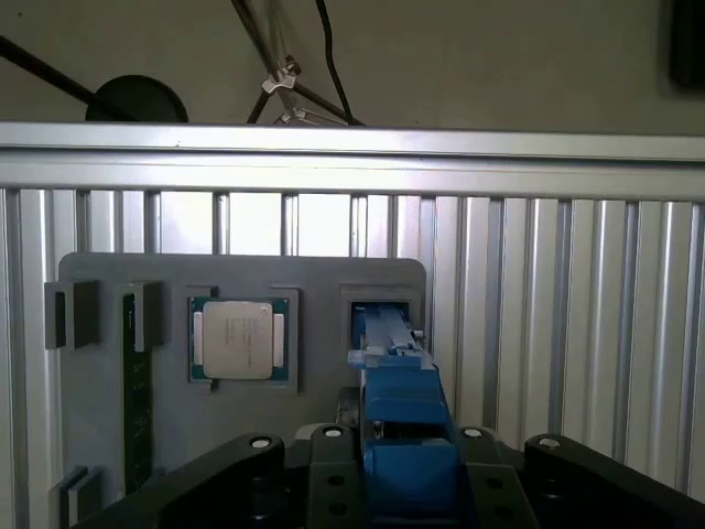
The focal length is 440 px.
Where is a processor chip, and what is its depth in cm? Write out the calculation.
Pixel: (238, 327)
Edges: (236, 378), (238, 300)
Size in pixels = √((238 - 236)² + (378 - 300)²) = 78 px
Physical size ≈ 4.2 cm
Depth = focal length · physical size / size in pixels = 440 · 4.2 / 78 = 23.7 cm
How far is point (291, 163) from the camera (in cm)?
24.9
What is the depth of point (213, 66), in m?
1.03
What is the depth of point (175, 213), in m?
0.25
